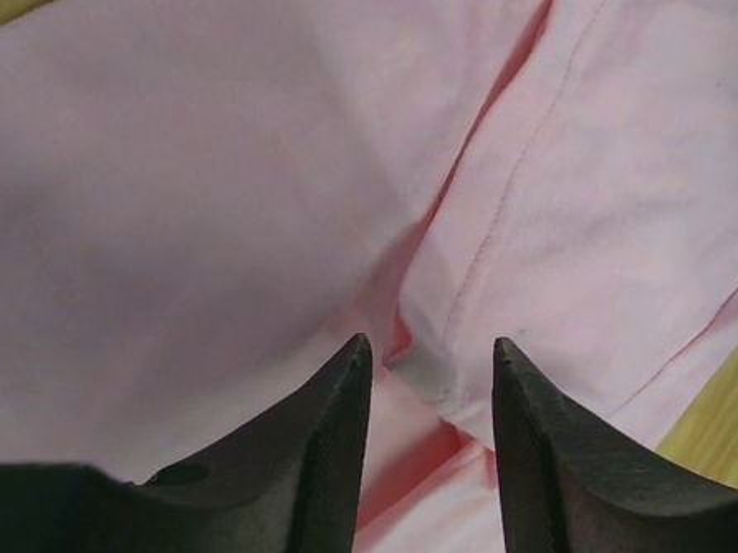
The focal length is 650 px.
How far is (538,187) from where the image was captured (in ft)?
0.600

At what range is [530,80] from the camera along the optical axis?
17.1 cm

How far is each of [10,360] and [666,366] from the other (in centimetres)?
22.0

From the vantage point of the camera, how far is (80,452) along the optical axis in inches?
5.29

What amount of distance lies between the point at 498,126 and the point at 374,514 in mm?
114

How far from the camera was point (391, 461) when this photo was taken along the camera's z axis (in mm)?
185

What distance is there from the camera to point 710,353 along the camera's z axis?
0.261 meters

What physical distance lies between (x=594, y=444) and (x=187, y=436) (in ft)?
0.308

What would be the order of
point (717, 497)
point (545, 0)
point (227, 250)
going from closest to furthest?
point (717, 497) → point (227, 250) → point (545, 0)

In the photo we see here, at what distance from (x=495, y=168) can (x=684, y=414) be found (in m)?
0.178

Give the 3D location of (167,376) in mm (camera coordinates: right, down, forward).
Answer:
(-42, 21, 140)

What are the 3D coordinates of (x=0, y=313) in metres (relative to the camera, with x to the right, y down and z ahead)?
(-0.065, 0.007, 0.121)

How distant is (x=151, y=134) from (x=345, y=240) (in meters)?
0.049

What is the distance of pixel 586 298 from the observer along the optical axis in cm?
20.6

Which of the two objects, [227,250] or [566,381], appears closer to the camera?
[227,250]

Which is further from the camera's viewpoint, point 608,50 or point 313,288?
point 608,50

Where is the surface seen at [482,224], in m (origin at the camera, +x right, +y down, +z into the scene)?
(0.031, -0.014, 0.173)

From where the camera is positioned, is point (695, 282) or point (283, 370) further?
point (695, 282)

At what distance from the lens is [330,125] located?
14.6cm

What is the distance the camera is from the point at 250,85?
13.4 cm

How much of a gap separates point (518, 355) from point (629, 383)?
0.395 feet

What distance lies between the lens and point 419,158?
6.41 inches

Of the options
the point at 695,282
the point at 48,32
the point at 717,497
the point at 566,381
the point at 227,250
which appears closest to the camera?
the point at 717,497
